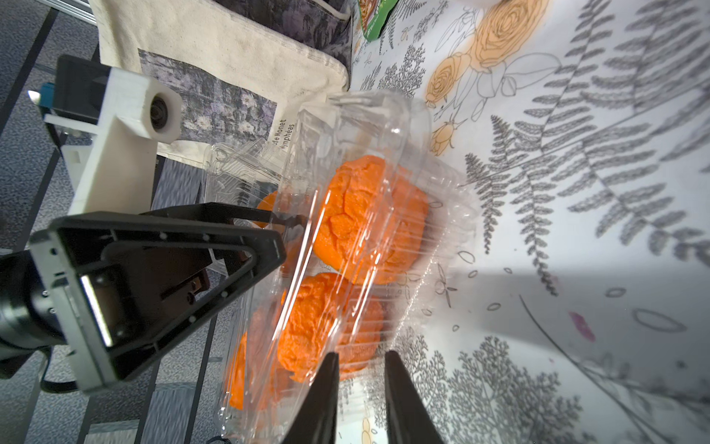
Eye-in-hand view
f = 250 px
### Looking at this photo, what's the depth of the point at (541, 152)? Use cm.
9.7 centimeters

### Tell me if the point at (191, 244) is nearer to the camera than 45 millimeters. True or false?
false

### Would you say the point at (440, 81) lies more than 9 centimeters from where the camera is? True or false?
true

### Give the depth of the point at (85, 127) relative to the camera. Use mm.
134 millimeters

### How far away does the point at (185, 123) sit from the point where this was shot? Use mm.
401 millimeters

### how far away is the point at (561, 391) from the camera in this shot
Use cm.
7.8 centimeters

